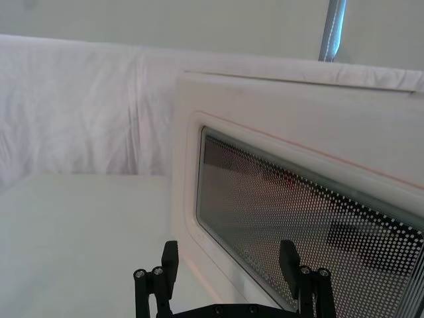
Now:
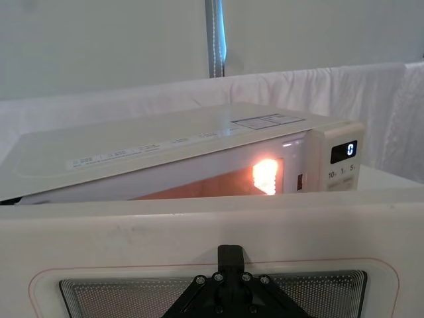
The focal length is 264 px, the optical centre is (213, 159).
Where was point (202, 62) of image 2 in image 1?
[313, 53]
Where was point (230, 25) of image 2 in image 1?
[349, 23]
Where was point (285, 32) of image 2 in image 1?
[406, 36]
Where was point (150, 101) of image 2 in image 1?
[266, 69]
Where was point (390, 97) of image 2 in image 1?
out of view
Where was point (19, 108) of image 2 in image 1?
[174, 54]
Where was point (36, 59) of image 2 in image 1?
[184, 29]
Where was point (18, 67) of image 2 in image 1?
[171, 33]
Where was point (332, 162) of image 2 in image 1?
out of view
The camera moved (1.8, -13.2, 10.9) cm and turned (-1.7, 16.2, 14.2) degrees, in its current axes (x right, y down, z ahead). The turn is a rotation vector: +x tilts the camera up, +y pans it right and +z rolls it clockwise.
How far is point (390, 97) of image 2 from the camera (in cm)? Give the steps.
Same point in image 1: out of view, so can't triangulate
Depth by eye ~ 95.4 cm
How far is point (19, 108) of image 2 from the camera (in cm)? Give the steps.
Same point in image 1: (174, 54)
Lens distortion: small
Corrected for the turn = (174, 54) rotated by (1.7, -16.2, -14.2) degrees = (62, 58)
Parallax in y = 58 - 108 = -50 px
Pixels from centre = 58 - 159 = -101 px
Depth = (focal length * move down - pixels from centre * move ahead) / parallax = (264 * (-13.2) - (-101) * 10.9) / (-50) = (-3484.8 - (-1100.9)) / (-50) = -2383.9 / (-50) = 47.7 cm
